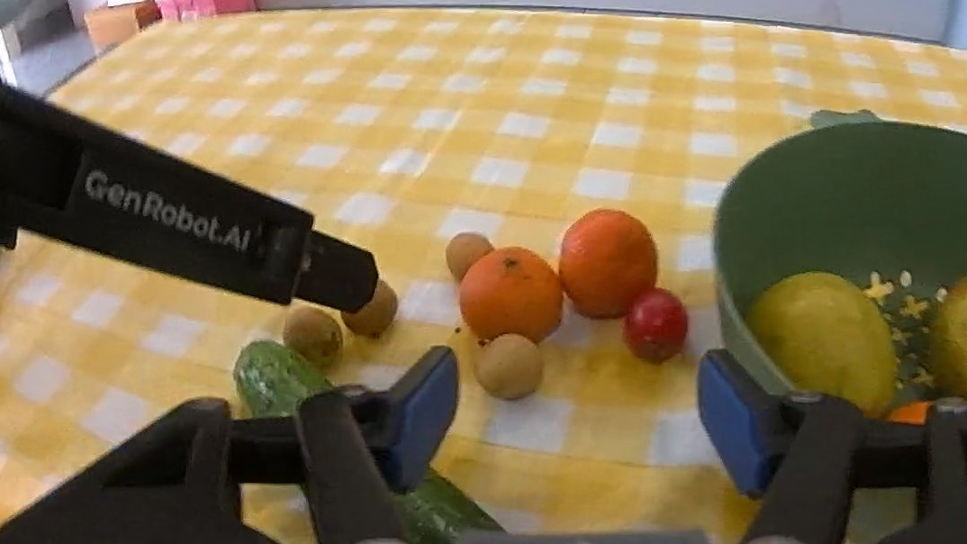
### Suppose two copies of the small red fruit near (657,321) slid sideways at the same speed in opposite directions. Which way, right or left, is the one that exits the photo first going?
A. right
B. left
A

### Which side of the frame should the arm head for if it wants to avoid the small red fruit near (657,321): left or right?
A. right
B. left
B

